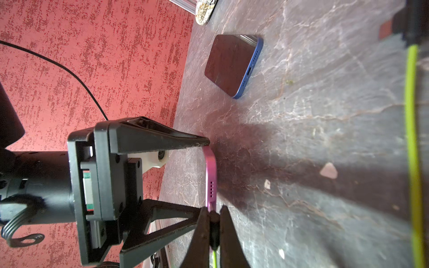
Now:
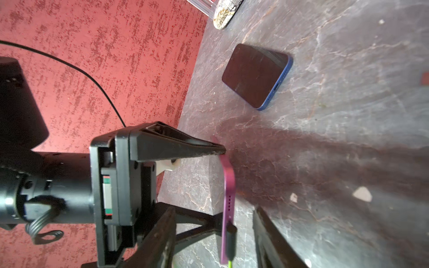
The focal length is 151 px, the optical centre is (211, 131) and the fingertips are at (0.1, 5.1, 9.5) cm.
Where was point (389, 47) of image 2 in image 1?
[347, 6]
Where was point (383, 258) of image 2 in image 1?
[350, 239]
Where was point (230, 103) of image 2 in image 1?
[213, 97]
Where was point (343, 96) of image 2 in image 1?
[308, 68]
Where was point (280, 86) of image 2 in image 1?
[252, 70]
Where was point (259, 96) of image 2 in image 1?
[234, 83]
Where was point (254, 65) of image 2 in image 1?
[230, 53]
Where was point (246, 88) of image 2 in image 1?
[223, 78]
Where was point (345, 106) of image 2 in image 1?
[310, 78]
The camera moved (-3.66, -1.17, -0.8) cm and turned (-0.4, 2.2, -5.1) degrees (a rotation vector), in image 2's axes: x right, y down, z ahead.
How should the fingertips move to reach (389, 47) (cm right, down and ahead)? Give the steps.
Same point in image 1: (347, 6)
Lens distortion: small
Corrected for the turn = (347, 6) rotated by (0.4, -2.2, 5.1) degrees = (348, 21)
Parallax in x = 348 - 389 = -41 px
Pixels from centre = 348 - 211 = 137 px
Depth = (focal length * move right - pixels from centre * move ahead) / parallax = (151 * (-3.66) - 137 * (-0.8)) / (-41) = (-552.66 - (-109.6)) / (-41) = -443.06 / (-41) = 10.8 cm
Right of the camera ≈ 12.8 cm
Down from the camera ≈ -5.6 cm
From the fingertips = (right, down, depth) - fingertips = (12.8, -5.6, 10.8) - (0.1, 5.1, 9.5) = (12.7, -10.7, 1.3) cm
Between the fingers? no
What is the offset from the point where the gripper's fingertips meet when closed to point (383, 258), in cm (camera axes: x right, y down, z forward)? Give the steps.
Same point in image 1: (350, 239)
Lens distortion: small
Corrected for the turn = (350, 239) rotated by (0.4, -2.2, 5.1) degrees = (329, 245)
Parallax in x = 329 - 383 = -54 px
Pixels from centre = 329 - 211 = 118 px
Depth = (focal length * move right - pixels from centre * move ahead) / parallax = (151 * (-3.66) - 118 * (-0.8)) / (-54) = (-552.66 - (-94.4)) / (-54) = -458.26 / (-54) = 8.5 cm
Right of the camera ≈ 9.7 cm
Down from the camera ≈ 6.7 cm
From the fingertips = (right, down, depth) - fingertips = (9.7, 6.7, 8.5) - (0.1, 5.1, 9.5) = (9.6, 1.6, -1.0) cm
Between the fingers? no
